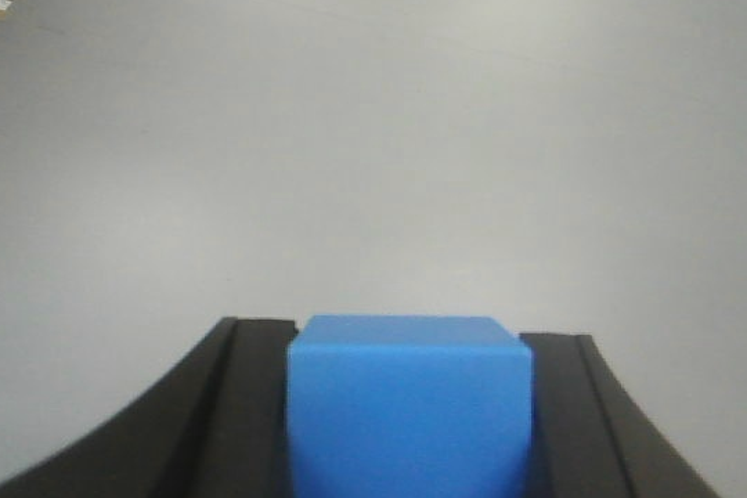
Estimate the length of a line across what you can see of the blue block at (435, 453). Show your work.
Actual size ≈ 3.1 cm
Edge pixels: (289, 452), (527, 454)
Size in the image = √((527 - 289)² + (454 - 452)²) = 238 px
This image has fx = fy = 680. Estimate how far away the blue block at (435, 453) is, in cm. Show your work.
Distance from the camera = focal length · actual size / size in the image = 680 · 3.1 / 238 = 8.9 cm
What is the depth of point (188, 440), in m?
0.080
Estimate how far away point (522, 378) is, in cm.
8.9
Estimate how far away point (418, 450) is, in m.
0.090
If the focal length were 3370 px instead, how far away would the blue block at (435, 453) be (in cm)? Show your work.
Distance from the camera = focal length · actual size / size in the image = 3370 · 3.1 / 238 = 43.9 cm
